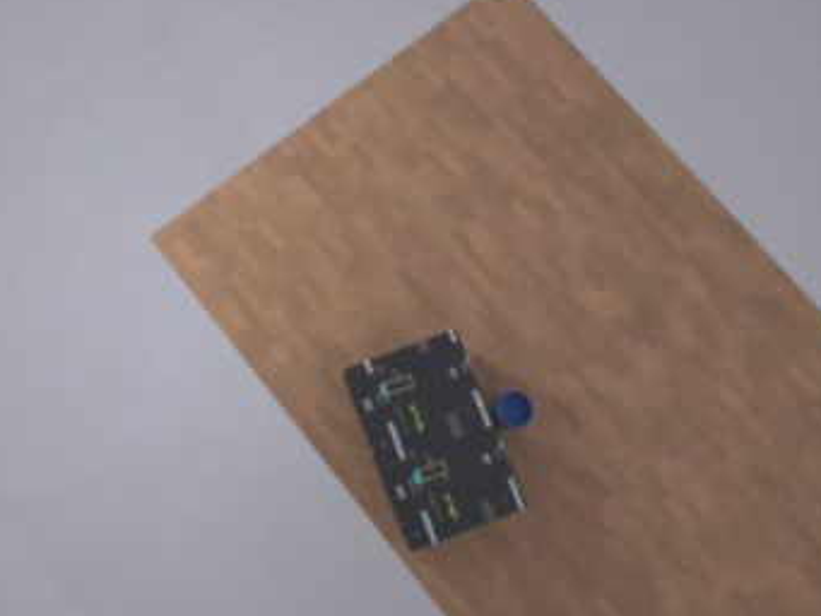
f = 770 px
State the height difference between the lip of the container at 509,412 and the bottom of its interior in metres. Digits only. 0.03
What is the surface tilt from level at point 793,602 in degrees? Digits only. 0
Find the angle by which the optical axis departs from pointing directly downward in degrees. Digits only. 13
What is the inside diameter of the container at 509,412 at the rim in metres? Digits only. 0.04
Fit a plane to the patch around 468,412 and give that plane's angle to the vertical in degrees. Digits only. 90
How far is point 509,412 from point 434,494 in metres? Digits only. 0.15
